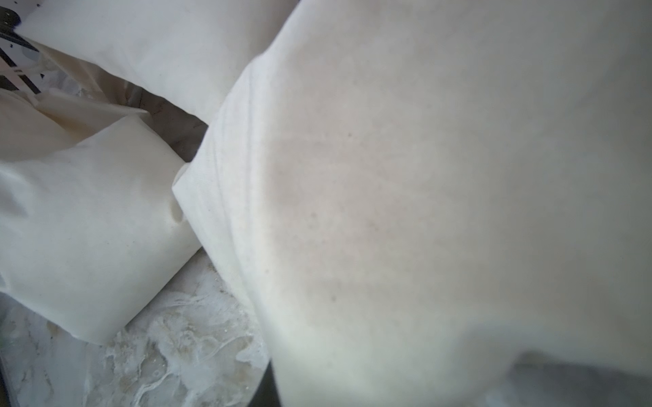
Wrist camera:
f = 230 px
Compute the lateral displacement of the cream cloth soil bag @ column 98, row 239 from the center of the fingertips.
left: 0.157 m
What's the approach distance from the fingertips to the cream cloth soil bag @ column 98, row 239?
about 0.068 m
